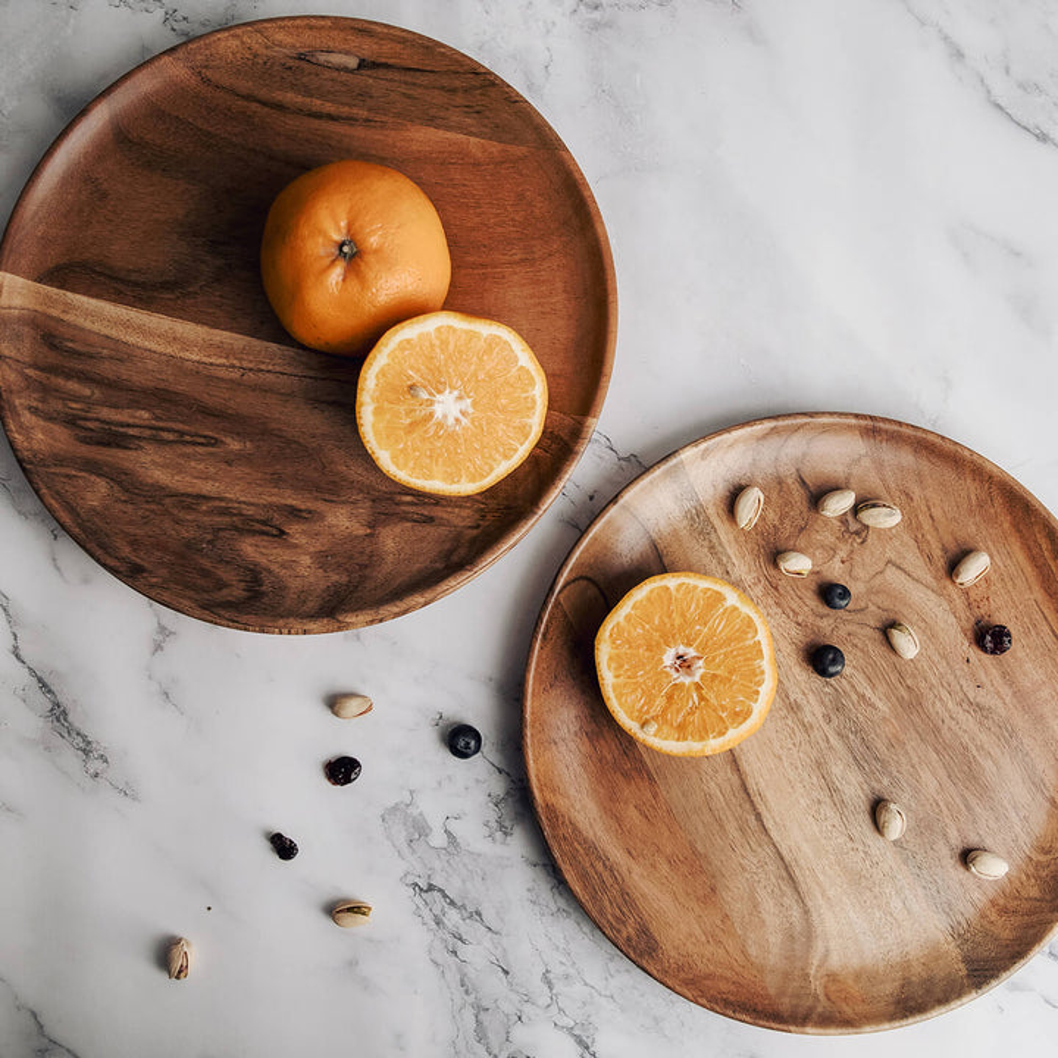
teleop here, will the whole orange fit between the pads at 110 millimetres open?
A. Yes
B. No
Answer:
A
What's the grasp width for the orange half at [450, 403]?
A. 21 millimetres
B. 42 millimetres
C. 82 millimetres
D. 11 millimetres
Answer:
C
